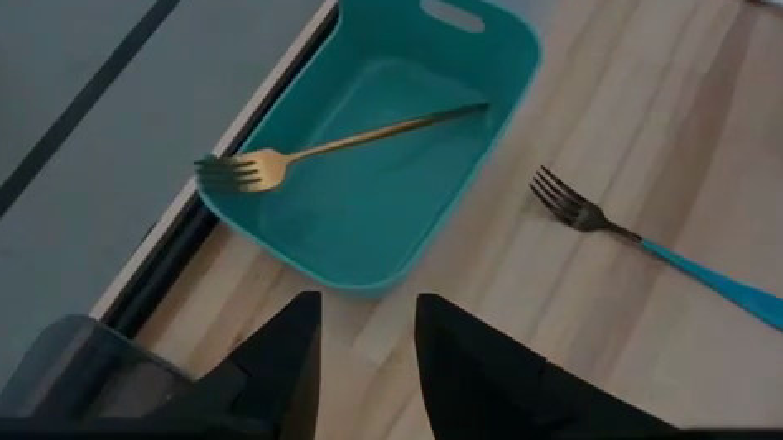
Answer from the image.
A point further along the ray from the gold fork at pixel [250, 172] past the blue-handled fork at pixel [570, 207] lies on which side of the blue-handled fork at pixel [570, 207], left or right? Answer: Right.
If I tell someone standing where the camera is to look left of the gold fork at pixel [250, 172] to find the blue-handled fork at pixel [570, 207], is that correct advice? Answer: No.
